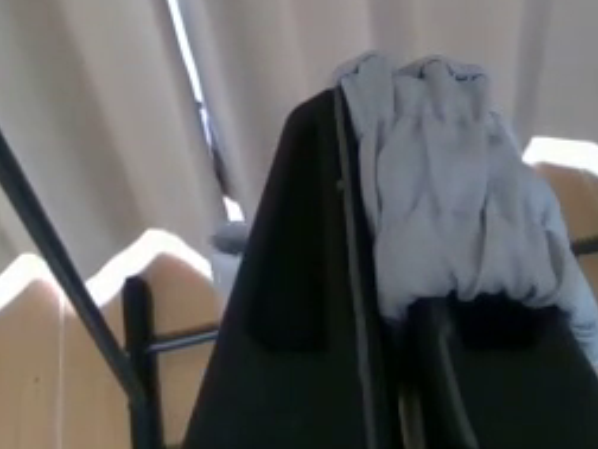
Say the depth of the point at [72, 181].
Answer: 100.5 centimetres.
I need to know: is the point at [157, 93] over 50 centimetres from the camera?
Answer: Yes.
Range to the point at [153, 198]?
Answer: 107.8 centimetres.
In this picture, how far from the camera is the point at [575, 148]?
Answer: 115.8 centimetres.
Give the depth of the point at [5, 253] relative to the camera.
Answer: 112.3 centimetres.
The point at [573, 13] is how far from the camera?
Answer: 94.6 centimetres.
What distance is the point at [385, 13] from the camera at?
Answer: 87.3 centimetres.
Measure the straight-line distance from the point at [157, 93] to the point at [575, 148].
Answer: 63.6 centimetres.
